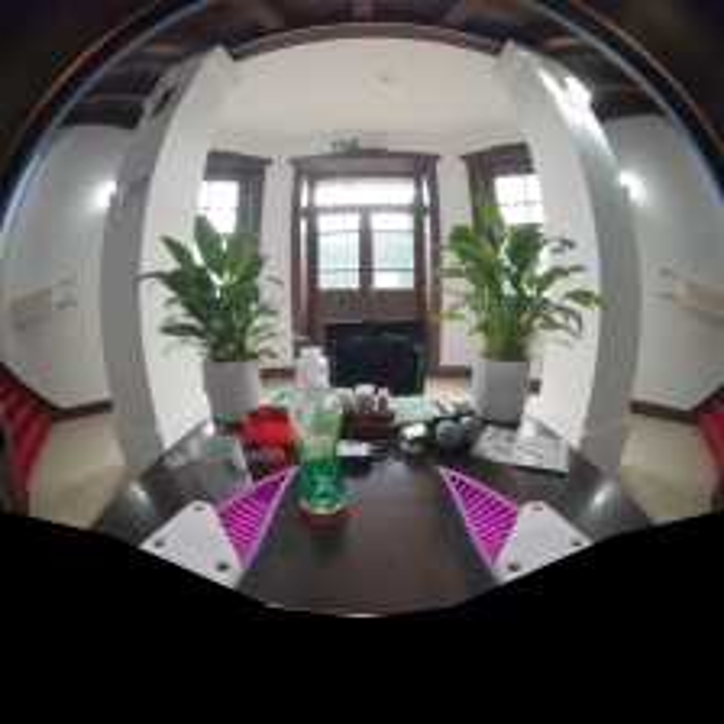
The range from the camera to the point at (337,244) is 354.3 centimetres.
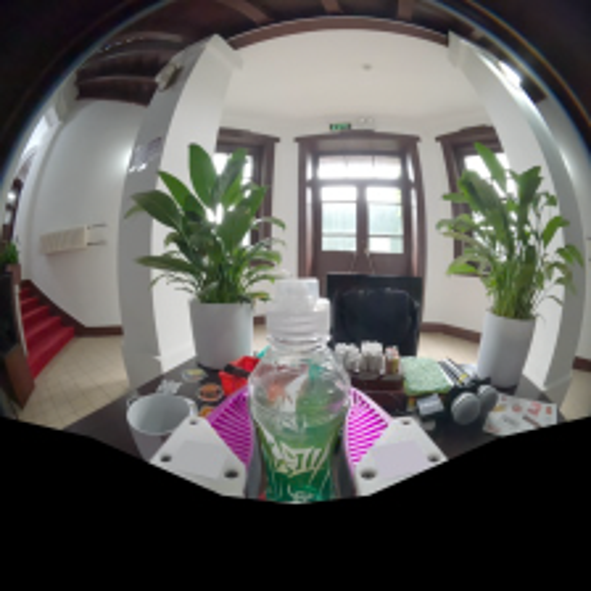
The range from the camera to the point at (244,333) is 51.0 centimetres.
